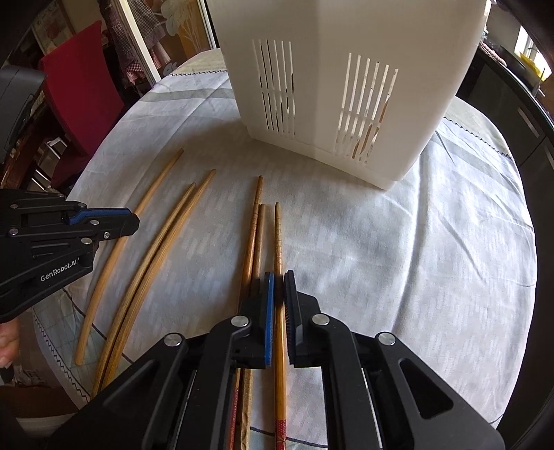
As for point (455, 216) and point (235, 338), the farther away is point (455, 216).
From the viewpoint of this photo, point (242, 129) is 16.2 centimetres away.
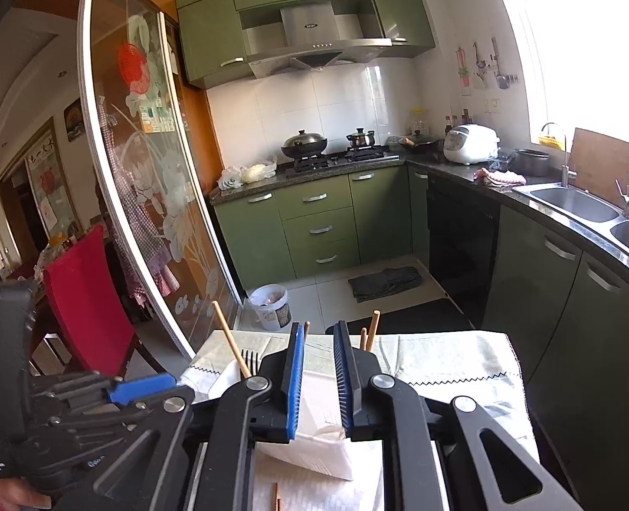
As for point (404, 182) and point (335, 434), the farther away is point (404, 182).
From the viewpoint of this photo, point (151, 389) is 15.8 centimetres away.
